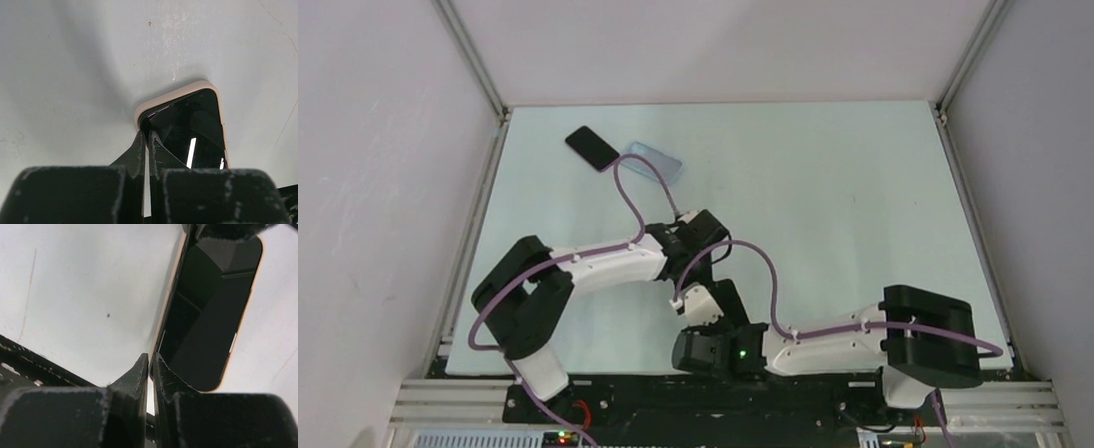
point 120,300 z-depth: 16.0 centimetres.
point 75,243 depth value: 14.7 centimetres.
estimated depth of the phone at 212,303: 16.6 centimetres.
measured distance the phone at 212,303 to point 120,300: 8.2 centimetres.
